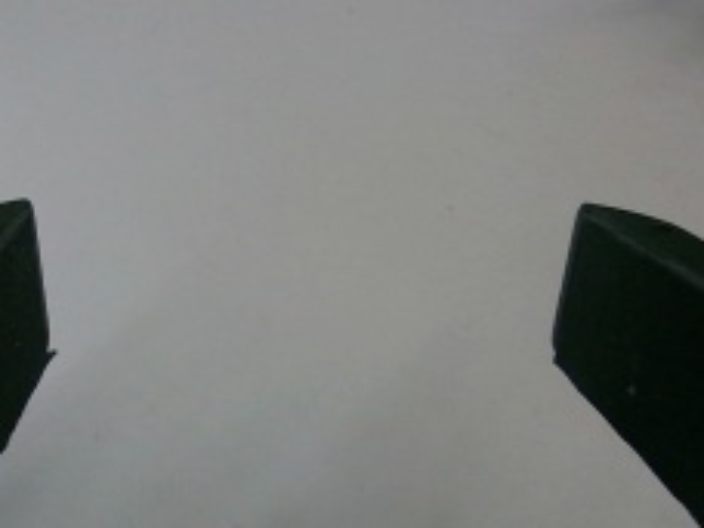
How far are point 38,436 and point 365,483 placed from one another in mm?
76

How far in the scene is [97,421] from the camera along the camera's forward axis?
0.499 ft

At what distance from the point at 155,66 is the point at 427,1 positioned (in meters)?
0.165

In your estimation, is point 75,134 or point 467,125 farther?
point 467,125

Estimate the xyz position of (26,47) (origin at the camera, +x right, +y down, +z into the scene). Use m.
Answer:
(-0.146, -0.097, 0.282)

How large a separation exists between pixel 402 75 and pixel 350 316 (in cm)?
15.3

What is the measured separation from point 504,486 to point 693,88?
9.83 inches

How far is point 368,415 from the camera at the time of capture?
0.547ft

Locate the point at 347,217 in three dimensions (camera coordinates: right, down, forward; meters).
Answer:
(-0.002, -0.015, 0.224)

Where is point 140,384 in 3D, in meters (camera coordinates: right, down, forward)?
(-0.053, 0.030, 0.162)

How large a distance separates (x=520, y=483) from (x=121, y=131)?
0.182m

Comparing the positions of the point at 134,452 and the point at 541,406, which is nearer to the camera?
the point at 134,452

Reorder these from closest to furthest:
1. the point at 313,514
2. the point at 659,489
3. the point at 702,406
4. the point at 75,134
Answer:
the point at 702,406, the point at 313,514, the point at 659,489, the point at 75,134

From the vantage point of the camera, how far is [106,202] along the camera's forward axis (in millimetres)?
212

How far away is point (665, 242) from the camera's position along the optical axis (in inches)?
3.70

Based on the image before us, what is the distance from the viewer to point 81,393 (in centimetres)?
15.7

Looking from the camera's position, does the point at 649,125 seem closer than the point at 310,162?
No

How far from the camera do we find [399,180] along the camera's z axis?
0.245 meters

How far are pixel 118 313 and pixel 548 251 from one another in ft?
0.444

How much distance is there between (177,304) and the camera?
0.184 meters

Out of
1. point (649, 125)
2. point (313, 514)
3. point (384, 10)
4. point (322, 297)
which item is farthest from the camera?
point (384, 10)

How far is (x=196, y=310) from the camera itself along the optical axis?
0.183 m

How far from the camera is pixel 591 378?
0.101 meters
